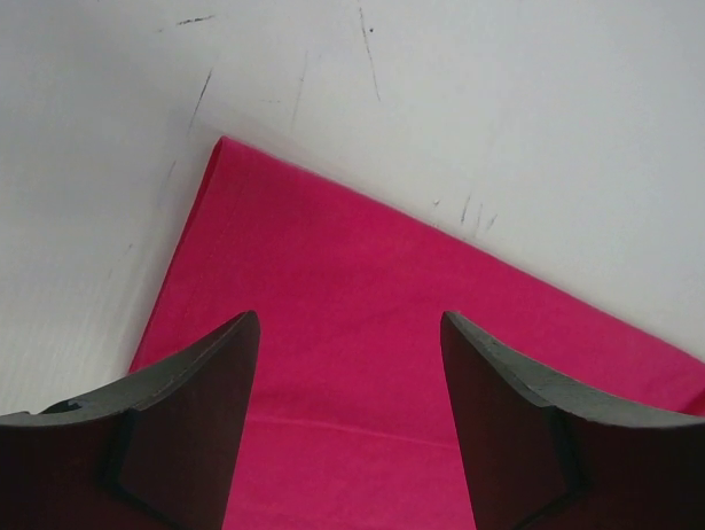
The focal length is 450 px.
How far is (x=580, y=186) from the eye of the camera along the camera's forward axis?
0.918 ft

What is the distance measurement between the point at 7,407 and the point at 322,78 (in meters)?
0.193

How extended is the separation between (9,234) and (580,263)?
12.14 inches

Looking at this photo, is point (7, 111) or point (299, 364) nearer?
point (7, 111)

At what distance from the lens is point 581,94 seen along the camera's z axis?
0.263 m

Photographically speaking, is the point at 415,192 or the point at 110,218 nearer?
the point at 110,218

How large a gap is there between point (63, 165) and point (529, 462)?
185mm

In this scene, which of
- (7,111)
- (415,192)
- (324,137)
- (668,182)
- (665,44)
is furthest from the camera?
(668,182)

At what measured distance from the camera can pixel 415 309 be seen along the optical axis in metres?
0.249

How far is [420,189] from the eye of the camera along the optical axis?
9.27 inches

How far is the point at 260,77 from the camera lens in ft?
0.633

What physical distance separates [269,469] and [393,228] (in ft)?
0.471

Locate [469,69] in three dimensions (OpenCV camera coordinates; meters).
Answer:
(0.060, -0.100, 0.231)

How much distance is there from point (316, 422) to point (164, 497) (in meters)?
0.169

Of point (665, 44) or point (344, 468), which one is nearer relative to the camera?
point (344, 468)

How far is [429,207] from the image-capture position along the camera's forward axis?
0.788 feet

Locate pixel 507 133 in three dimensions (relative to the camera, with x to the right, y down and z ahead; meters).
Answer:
(0.086, -0.073, 0.249)

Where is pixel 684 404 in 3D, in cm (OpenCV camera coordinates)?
(28.5, 11.9, 37.9)

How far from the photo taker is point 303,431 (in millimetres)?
239

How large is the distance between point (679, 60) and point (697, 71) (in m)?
0.021

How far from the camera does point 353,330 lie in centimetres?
23.6

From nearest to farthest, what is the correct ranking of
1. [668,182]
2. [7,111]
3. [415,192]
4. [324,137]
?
[7,111], [324,137], [415,192], [668,182]

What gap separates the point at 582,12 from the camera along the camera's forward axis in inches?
9.89
